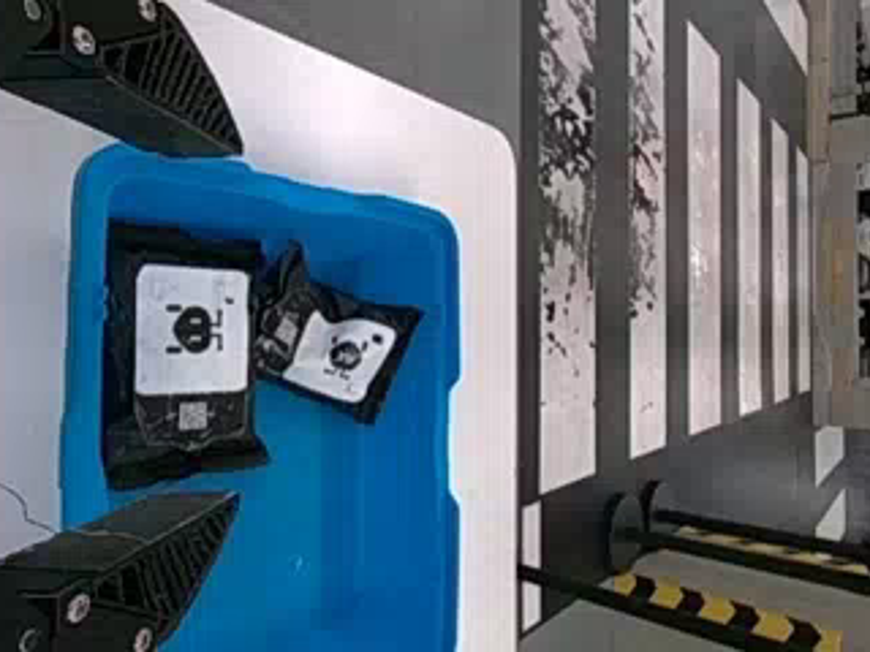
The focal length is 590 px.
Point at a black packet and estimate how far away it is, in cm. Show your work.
Location: (333, 340)
Edge pixels: (298, 390), (346, 295)
Apparent size = √((346 - 298)² + (390 - 295)²) = 106 px
Real size ≈ 7.0 cm
Depth = focal length × real size / apparent size = 590 × 7.0 / 106 = 39.0 cm
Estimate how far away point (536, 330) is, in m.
1.994
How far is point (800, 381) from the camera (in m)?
5.209
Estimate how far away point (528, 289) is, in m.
1.958
